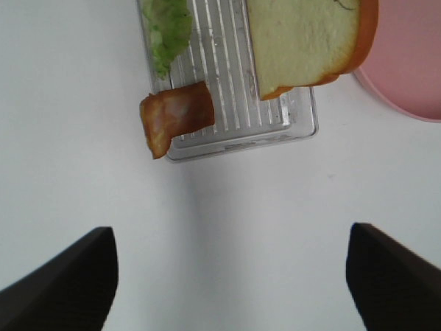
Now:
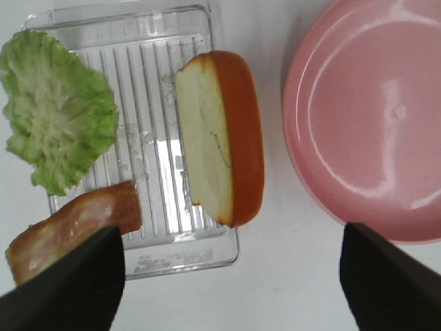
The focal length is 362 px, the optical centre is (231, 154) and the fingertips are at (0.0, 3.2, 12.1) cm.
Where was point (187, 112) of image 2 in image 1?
[266, 5]
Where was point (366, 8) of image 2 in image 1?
out of view
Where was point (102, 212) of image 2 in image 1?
[179, 110]
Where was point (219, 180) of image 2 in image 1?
[330, 35]
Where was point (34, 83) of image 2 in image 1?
out of view
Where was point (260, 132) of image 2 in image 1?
out of view
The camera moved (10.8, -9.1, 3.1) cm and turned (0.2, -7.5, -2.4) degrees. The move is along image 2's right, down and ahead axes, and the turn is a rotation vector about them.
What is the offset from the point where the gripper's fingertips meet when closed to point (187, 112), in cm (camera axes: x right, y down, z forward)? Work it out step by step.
Match in image 1: (266, 5)
Lens distortion: small
With the camera's turn undone = (266, 5) rotated by (-0.2, 7.5, 2.4) degrees = (321, 6)
Parallax in x = 321 − 187 = 134 px
Pixels from centre = 321 − 231 = 90 px
Depth = (focal length × move right − pixels from centre × move ahead) / parallax = (362 × 10.8 − 90 × 3.1) / 134 = (3909.6 − 279) / 134 = 3630.6 / 134 = 27.1 cm
Right of the camera = (x − centre x) × depth / focal length = (187 − 231) × 27.1 / 362 = -3.3 cm
Down from the camera = (y − centre y) × depth / focal length = (112 − 154) × 27.1 / 362 = -3.1 cm
Offset = (right, down, depth) − fingertips = (-3.3, -3.1, 27.1) − (0.0, 3.2, 12.1) = (-3.3, -6.3, 15.0) cm
If I closed now, would that point be between the fingertips? no
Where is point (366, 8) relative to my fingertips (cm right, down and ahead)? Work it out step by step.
Match in image 1: out of view, so can't triangulate
Estimated depth ≈ 29.4 cm
Right of the camera ≈ 10.8 cm
Down from the camera ≈ -11.7 cm
Offset = (right, down, depth) − fingertips = (10.8, -11.7, 29.4) − (0.0, 3.2, 12.1) = (10.8, -14.9, 17.3) cm
If I closed now, would that point be between the fingertips? no
